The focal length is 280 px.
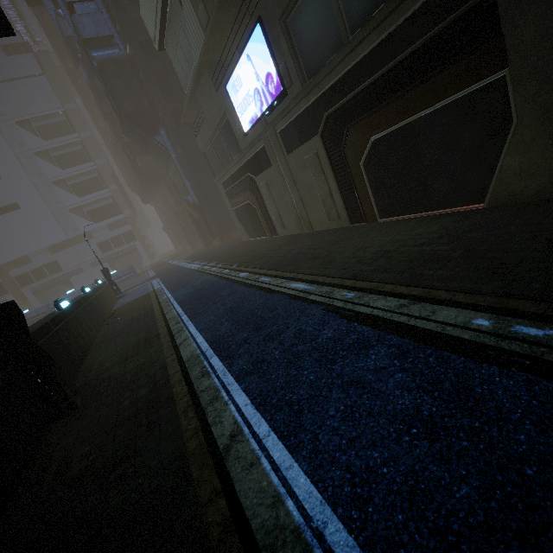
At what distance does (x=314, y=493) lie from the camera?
276 centimetres

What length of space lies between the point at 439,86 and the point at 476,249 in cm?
502

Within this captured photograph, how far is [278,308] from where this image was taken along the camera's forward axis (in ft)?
25.2

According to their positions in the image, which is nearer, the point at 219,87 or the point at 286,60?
the point at 286,60

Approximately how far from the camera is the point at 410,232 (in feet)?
29.0

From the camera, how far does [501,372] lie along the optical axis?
314 cm

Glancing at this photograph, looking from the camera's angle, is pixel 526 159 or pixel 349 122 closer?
pixel 526 159

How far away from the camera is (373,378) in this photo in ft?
12.6

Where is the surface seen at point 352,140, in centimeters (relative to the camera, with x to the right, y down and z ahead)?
(302, -543, 1103)

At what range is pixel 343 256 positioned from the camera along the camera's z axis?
948cm

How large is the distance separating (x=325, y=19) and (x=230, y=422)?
42.2 feet

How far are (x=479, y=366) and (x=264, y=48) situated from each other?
14.7 m

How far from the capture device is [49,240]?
57.3 meters

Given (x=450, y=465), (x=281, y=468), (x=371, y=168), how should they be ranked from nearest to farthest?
(x=450, y=465) → (x=281, y=468) → (x=371, y=168)

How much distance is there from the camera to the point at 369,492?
258 centimetres

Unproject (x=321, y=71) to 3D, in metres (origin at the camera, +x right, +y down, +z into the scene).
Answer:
(1.73, -7.83, 10.55)

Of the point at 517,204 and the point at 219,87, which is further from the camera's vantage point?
the point at 219,87

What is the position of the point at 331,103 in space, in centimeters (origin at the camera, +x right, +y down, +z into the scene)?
(221, -698, 1113)

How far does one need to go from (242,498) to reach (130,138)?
43.0 meters

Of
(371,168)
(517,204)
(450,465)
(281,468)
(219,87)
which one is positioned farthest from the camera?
(219,87)

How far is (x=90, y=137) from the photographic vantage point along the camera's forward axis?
202 ft

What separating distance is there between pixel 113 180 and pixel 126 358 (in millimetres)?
68785

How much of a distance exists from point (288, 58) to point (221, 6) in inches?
202
